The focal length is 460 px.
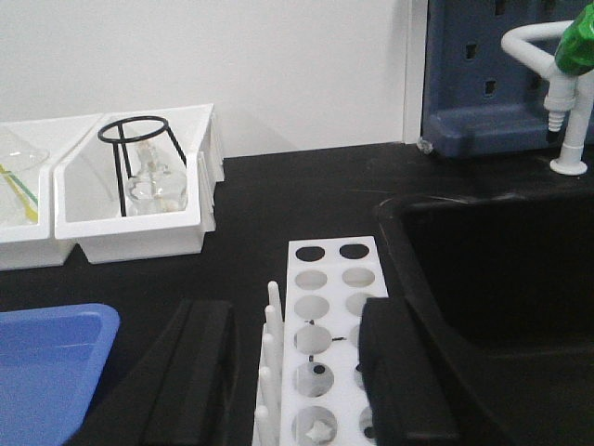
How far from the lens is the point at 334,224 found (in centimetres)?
56.0

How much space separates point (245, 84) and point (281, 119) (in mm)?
78

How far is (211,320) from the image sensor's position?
0.11 metres

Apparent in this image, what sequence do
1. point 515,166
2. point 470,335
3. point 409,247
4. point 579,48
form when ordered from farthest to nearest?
point 470,335 > point 515,166 > point 409,247 > point 579,48

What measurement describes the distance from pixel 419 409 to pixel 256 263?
435 mm

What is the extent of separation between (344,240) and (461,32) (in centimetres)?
43.1

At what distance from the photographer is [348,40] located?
673 millimetres

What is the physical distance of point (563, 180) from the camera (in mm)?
597

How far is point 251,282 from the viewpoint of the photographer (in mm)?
482

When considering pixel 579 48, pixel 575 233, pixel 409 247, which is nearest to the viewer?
pixel 579 48

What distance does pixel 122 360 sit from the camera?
1.339 feet

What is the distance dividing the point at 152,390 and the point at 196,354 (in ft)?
0.04

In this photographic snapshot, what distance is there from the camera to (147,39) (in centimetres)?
66.6

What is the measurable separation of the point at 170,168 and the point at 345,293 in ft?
1.17

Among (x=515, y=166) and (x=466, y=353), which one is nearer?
(x=466, y=353)

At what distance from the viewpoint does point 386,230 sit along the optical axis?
53.8 cm

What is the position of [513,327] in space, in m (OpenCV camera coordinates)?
(0.314, 0.170, 0.676)

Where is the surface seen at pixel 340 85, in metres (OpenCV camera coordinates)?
(0.066, -0.191, 0.706)

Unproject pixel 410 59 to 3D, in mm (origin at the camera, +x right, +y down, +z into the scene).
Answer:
(167, -222, 681)

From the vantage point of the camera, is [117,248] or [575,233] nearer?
[117,248]

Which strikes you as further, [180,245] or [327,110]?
[327,110]

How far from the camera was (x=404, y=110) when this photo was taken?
2.378 feet

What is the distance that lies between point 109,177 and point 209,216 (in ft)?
0.55
